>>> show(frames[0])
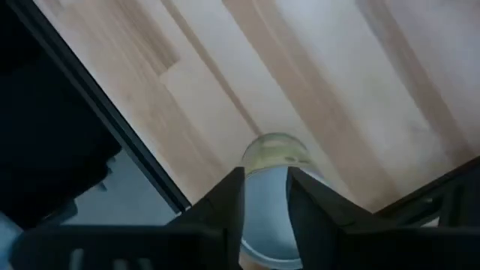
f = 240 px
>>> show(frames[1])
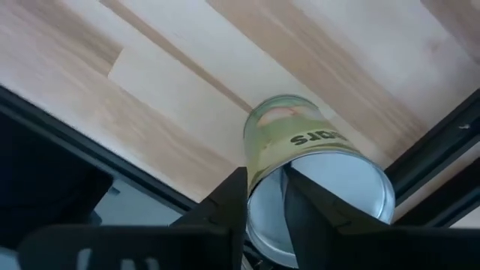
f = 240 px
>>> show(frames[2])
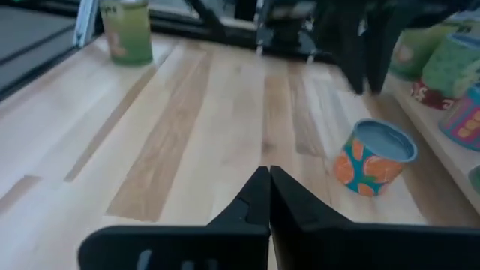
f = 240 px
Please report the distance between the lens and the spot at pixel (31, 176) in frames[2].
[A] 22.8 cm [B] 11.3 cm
A
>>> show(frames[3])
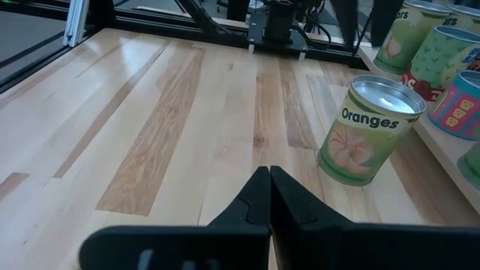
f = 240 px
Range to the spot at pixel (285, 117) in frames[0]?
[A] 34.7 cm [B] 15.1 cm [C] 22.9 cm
C
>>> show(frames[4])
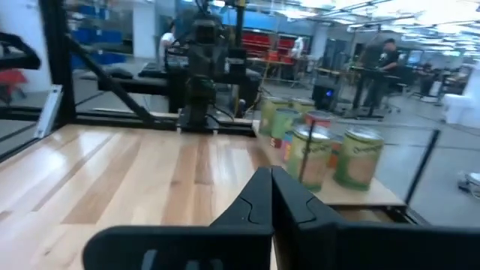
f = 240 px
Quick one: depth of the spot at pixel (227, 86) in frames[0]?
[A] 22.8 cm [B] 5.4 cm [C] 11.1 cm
A
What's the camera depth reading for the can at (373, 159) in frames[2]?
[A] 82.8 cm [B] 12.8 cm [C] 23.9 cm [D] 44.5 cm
C
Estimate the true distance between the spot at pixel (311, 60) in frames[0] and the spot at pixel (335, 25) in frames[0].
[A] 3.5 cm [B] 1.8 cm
A
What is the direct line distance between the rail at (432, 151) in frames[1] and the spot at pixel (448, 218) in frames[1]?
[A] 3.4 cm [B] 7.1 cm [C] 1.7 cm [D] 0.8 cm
B
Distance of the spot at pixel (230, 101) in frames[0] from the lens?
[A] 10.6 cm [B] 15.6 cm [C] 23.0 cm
C
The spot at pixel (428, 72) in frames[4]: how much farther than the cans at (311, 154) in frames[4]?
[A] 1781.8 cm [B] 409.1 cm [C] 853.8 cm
B
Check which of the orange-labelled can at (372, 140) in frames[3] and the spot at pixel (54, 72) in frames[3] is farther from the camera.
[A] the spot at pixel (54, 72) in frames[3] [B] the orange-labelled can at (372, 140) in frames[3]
A
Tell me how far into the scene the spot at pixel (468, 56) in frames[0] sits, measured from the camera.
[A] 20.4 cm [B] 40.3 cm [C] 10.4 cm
A
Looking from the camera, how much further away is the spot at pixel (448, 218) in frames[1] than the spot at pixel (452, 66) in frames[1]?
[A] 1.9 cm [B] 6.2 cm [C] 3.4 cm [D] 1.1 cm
C
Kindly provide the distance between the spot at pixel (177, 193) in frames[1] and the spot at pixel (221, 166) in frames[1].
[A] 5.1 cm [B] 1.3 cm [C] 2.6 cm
A
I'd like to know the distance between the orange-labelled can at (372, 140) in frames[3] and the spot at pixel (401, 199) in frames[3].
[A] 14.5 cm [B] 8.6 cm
B
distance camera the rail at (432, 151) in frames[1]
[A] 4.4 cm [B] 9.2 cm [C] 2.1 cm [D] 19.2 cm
D
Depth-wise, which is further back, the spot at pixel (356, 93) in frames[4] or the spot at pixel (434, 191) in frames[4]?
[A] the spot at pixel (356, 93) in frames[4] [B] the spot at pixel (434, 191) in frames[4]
A
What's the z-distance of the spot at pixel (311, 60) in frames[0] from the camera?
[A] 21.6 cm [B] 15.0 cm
A
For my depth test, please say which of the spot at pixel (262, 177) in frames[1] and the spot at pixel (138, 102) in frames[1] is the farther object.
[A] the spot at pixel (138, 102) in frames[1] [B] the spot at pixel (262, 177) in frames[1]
A
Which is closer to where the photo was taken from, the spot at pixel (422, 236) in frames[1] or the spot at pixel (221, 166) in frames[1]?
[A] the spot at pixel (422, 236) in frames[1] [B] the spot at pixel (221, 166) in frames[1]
A
